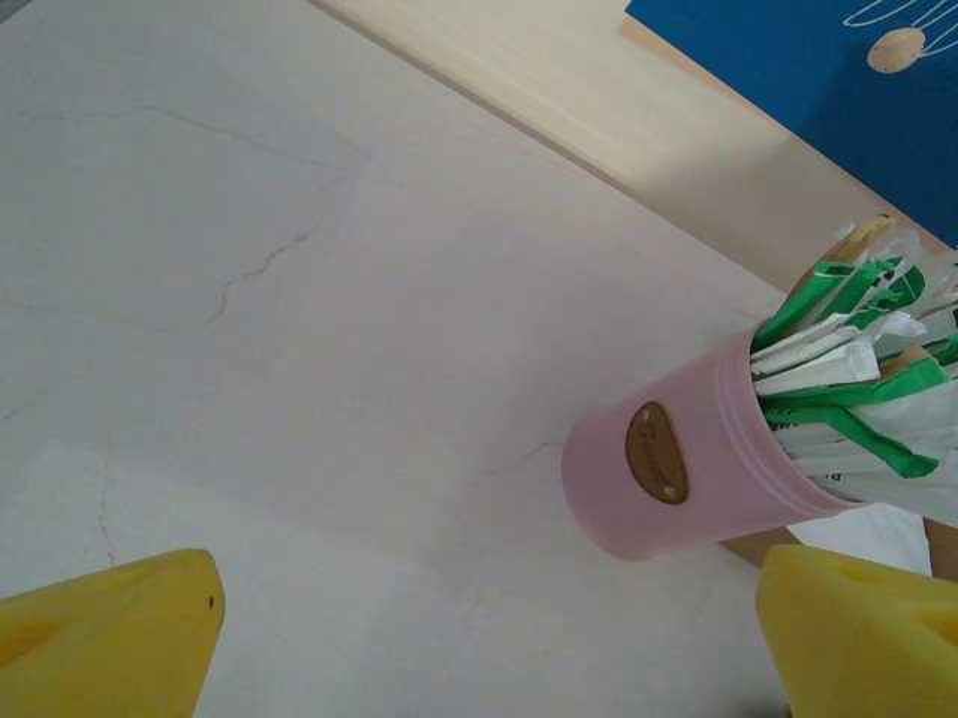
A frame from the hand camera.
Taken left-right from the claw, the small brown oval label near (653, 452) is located 0.093 meters right.
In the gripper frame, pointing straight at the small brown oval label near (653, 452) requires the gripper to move down.
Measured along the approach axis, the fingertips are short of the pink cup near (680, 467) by 0.185 meters.
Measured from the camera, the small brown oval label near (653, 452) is 0.324 meters away.
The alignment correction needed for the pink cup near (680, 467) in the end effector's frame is 0.103 meters right and 0.114 meters down.
